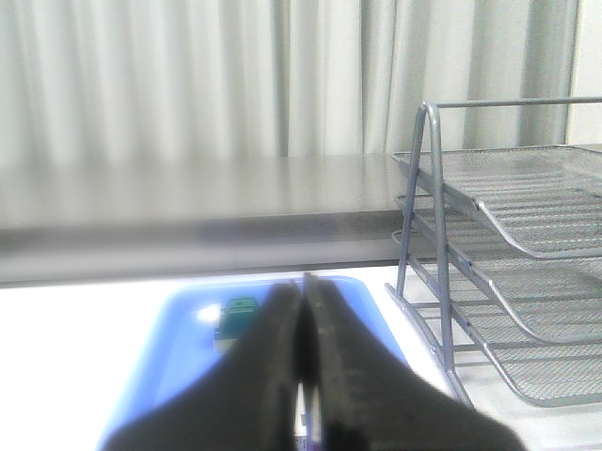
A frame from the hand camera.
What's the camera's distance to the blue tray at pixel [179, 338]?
0.542 m
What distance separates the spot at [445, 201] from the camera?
0.455 m
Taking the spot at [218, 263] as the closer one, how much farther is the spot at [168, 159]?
0.511 m
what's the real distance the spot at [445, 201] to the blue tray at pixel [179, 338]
0.338 m
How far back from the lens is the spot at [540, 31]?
1.259 m
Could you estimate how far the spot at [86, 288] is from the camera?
0.693 m
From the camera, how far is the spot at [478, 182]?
0.616 m
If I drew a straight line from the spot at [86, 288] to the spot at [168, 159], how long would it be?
0.605 m
